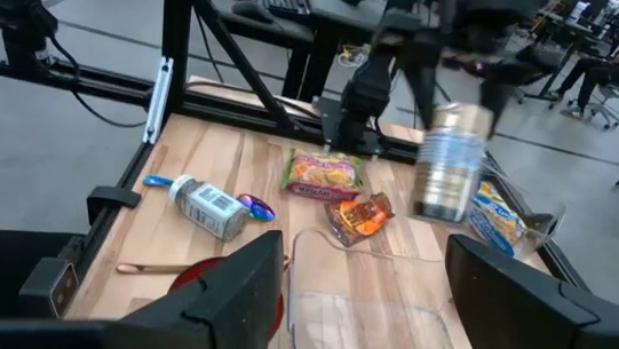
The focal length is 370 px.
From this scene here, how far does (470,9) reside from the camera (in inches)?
12.99

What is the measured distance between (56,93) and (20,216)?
982mm

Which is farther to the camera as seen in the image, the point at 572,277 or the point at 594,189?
the point at 594,189

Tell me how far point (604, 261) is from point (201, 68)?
2892 millimetres

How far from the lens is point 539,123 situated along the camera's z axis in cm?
418.8

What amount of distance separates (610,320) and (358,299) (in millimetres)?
467

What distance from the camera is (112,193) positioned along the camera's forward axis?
1.710ft

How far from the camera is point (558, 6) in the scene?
4215 mm

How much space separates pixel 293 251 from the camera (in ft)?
1.76

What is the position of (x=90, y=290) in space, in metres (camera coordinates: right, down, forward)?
(-0.238, 0.127, 0.415)

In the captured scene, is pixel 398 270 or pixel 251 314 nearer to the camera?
pixel 251 314

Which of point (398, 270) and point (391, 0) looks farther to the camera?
point (391, 0)

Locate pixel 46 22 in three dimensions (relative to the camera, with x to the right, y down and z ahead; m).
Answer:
(-0.445, -0.258, 0.661)

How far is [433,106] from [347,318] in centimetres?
28.6

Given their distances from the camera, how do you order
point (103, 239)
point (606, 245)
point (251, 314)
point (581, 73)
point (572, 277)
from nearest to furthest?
point (251, 314), point (103, 239), point (572, 277), point (606, 245), point (581, 73)

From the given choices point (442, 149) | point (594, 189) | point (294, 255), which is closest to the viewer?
point (442, 149)

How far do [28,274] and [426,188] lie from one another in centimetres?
43.0

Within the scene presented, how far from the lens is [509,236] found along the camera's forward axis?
0.64 meters

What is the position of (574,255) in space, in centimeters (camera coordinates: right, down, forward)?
(173.2, 53.0, 229.1)

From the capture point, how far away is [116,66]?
8.506ft

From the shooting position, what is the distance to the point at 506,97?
1.167 ft

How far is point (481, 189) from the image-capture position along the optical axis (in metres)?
0.73

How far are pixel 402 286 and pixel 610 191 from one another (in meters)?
3.76
